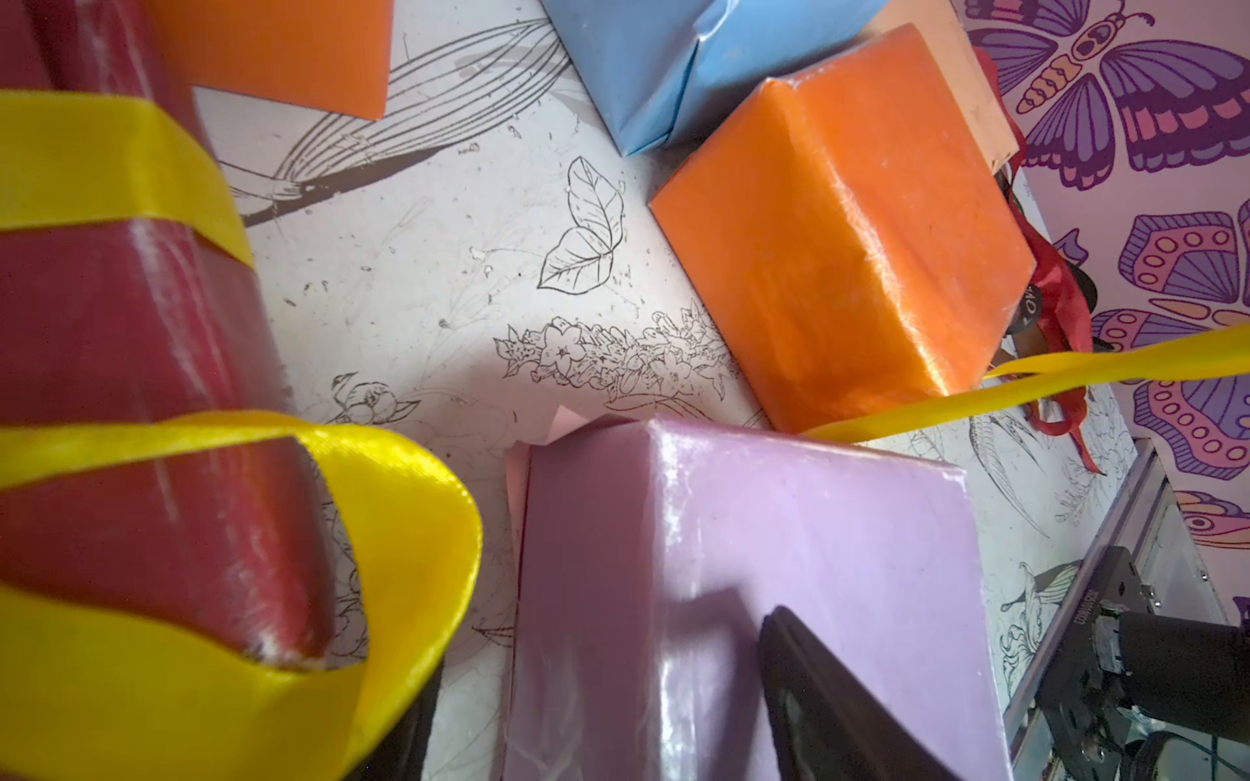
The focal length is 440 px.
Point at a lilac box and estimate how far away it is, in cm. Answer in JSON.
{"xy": [692, 524], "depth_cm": 9.2}
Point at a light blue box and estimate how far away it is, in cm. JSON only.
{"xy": [670, 60], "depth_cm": 16.4}
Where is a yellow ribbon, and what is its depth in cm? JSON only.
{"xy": [97, 158], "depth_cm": 6.4}
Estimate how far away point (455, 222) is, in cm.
16.5
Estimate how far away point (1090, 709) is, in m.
0.29
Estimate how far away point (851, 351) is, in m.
0.17
